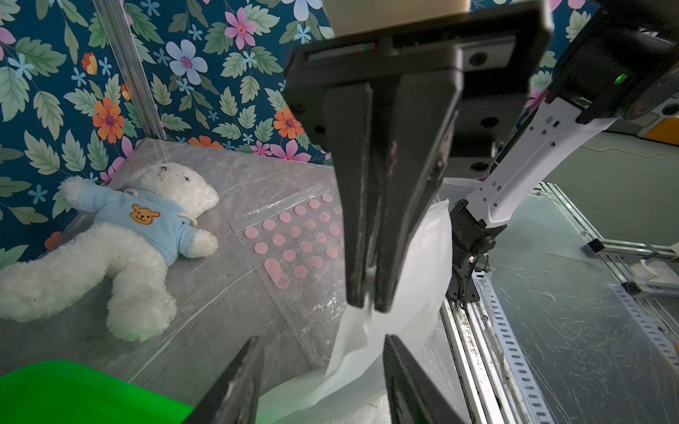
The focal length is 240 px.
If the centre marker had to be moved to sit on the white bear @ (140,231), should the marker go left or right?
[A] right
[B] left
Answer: [B]
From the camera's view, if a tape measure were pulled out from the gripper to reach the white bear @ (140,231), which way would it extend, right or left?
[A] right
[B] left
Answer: [B]
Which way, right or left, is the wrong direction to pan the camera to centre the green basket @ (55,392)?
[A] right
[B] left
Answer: [A]
